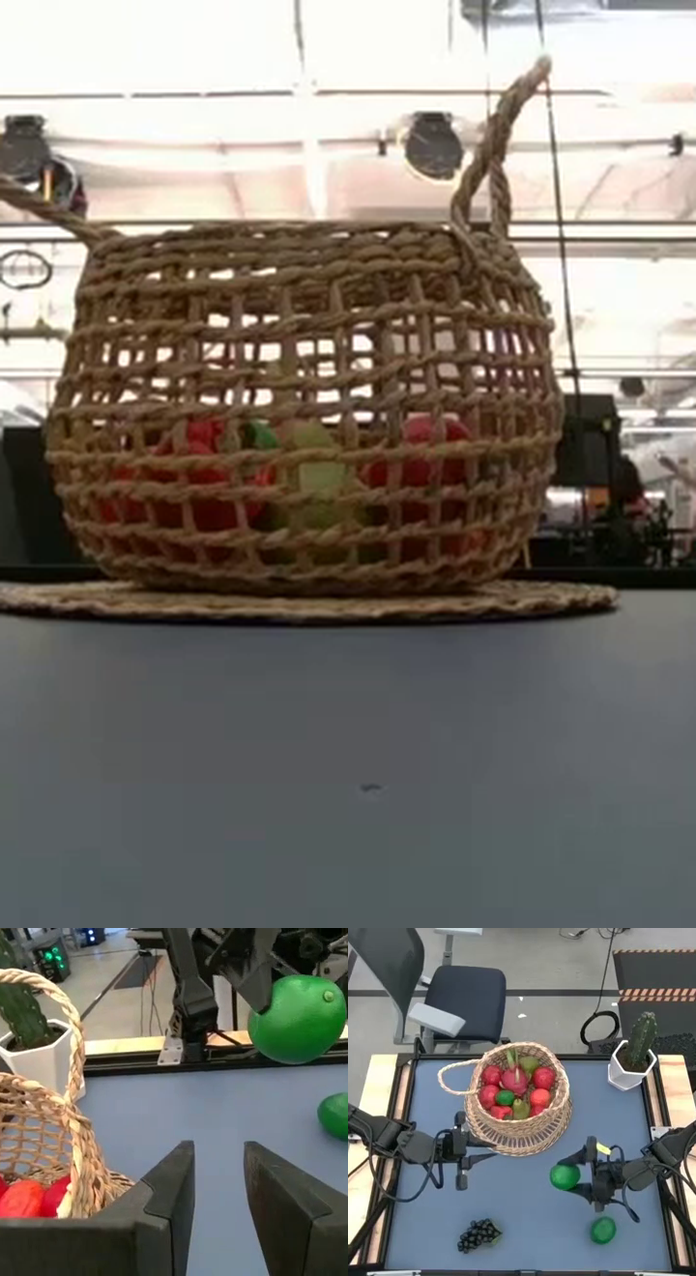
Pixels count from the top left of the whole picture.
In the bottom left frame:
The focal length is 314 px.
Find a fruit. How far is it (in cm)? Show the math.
Position in the image: (296, 1019)
Endpoints: (271, 997), (331, 1044)
Apparent size = √((331 − 271)² + (1044 − 997)²) = 76 px
True size ≈ 5.3 cm
Depth = focal length × true size / apparent size = 314 × 5.3 / 76 = 21.9 cm
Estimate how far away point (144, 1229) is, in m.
0.042
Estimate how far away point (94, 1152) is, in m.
0.297
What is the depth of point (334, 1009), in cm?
20.3
